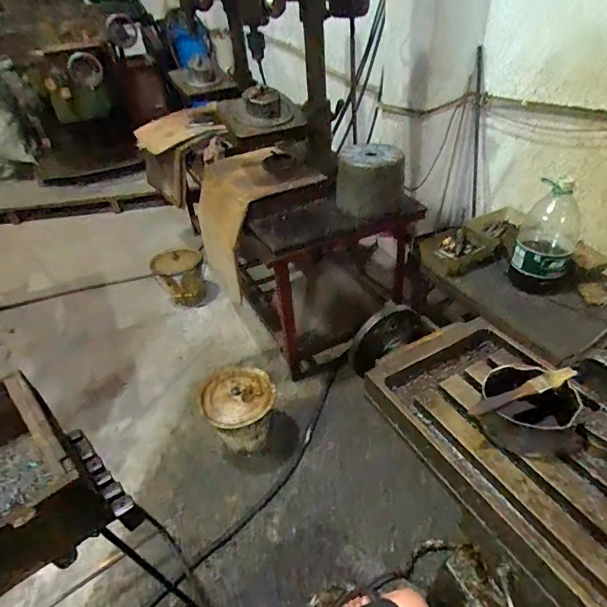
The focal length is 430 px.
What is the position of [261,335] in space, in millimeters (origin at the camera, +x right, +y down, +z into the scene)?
(-194, 149, 1976)

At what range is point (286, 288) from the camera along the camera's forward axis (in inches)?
92.09

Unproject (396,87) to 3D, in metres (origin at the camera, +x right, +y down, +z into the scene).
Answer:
(0.484, -1.121, 2.258)

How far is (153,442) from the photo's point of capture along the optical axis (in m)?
1.596

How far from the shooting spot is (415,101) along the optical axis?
1964 mm

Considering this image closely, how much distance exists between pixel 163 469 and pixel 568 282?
1552mm

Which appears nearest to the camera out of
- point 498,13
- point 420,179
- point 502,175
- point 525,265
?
point 525,265

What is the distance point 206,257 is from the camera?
2.393 meters

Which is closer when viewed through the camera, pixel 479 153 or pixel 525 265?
pixel 525 265

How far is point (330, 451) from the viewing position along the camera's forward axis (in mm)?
1498

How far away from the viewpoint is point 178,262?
2220mm

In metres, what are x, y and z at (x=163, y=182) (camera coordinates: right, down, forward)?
(-0.767, -0.659, 2.409)

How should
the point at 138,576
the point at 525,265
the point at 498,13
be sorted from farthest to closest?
the point at 498,13 > the point at 525,265 > the point at 138,576

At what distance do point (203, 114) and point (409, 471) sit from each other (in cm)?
182.8

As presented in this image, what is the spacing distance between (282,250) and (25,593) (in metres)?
1.291

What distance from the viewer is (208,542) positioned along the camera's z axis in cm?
128.6

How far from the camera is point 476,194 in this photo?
2084 millimetres

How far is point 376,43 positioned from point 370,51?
5.1cm

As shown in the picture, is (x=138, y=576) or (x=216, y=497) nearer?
(x=138, y=576)

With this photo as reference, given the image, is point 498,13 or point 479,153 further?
point 479,153

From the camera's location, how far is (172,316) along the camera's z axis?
2317mm

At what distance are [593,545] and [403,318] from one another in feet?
4.666

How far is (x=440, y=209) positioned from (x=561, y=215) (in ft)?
2.901
